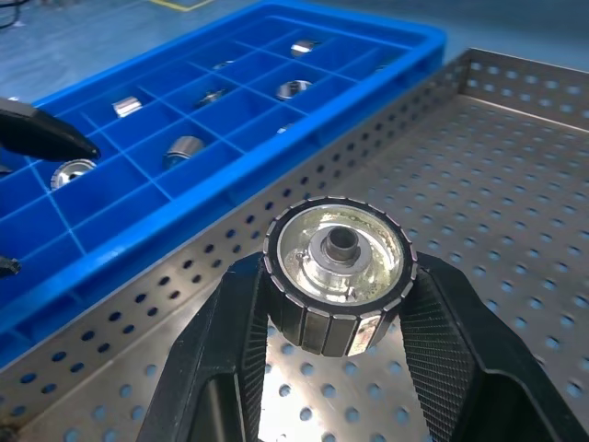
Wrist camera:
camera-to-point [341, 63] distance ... 40.0 cm
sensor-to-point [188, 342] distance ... 6.5 cm
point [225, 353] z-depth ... 6.0 cm
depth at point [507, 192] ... 26.3 cm
